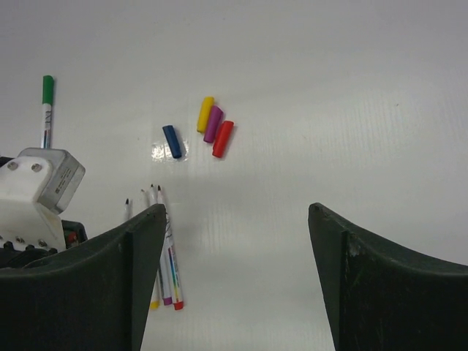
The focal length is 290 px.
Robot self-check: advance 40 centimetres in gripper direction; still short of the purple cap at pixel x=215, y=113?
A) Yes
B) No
B
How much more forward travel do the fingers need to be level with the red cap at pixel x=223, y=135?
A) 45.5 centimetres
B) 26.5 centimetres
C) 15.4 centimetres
C
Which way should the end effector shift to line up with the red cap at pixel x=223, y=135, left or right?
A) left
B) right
A
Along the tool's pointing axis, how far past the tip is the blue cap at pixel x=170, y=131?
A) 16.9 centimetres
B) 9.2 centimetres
A
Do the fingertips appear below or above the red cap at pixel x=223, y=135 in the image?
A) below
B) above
A
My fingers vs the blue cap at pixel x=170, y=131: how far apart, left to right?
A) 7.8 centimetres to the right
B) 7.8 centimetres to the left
B
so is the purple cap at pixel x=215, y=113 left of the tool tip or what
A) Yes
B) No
A
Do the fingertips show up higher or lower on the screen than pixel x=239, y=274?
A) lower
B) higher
B
